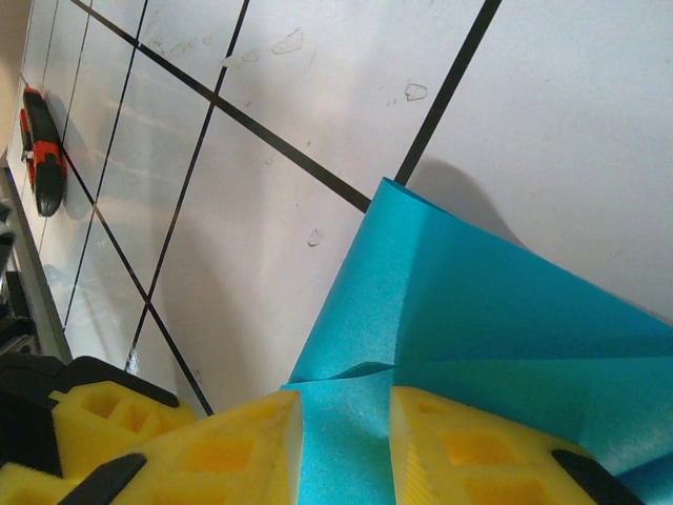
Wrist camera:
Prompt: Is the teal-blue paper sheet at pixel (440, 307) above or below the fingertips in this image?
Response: Above

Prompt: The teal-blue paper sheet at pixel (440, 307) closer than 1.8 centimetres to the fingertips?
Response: No

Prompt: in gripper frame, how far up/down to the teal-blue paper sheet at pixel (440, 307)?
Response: Up: 2.4 centimetres

